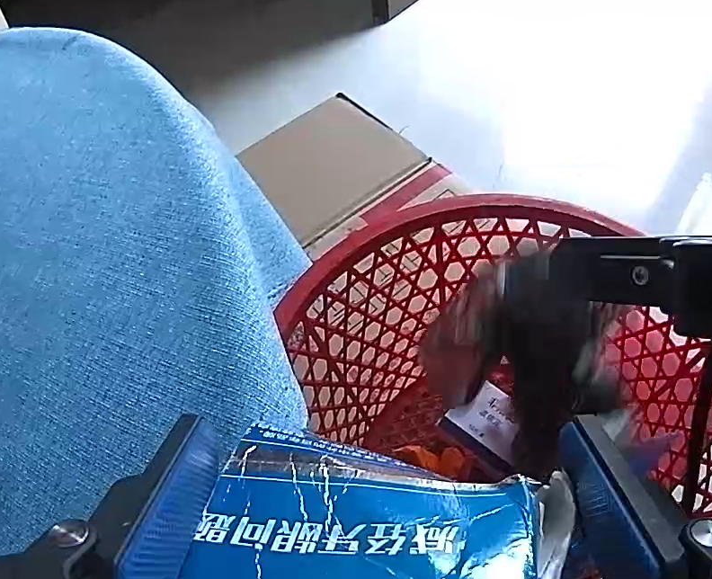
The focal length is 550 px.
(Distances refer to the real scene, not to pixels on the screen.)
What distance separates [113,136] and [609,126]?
1080 millimetres

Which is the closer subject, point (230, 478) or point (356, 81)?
point (230, 478)

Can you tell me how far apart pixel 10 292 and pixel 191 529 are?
18.6cm

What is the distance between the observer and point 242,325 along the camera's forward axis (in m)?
0.199

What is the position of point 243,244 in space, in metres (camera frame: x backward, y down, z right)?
(-0.222, -0.018, -0.046)

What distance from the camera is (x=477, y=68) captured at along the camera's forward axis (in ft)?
3.971

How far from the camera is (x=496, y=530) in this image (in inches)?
3.86

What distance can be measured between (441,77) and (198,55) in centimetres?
67.6

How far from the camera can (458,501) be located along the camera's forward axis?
0.103m

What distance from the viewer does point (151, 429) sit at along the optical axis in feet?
0.590

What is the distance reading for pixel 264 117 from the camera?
1.195 metres

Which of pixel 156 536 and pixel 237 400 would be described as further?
pixel 237 400

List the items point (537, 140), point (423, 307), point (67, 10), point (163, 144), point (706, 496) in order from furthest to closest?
point (67, 10), point (537, 140), point (423, 307), point (163, 144), point (706, 496)

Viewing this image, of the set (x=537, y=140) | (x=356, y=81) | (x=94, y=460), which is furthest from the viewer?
(x=356, y=81)

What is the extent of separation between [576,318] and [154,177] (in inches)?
7.74

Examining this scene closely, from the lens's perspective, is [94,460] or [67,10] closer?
[94,460]

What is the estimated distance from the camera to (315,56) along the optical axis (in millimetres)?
1300

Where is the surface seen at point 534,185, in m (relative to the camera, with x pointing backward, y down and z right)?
(-0.998, -0.197, 0.338)

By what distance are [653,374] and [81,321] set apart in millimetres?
289

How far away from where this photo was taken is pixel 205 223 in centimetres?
22.7

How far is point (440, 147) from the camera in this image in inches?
42.52

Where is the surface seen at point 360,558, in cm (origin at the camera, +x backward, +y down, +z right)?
(-9.4, 5.0, 0.0)

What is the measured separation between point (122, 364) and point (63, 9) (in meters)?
2.202
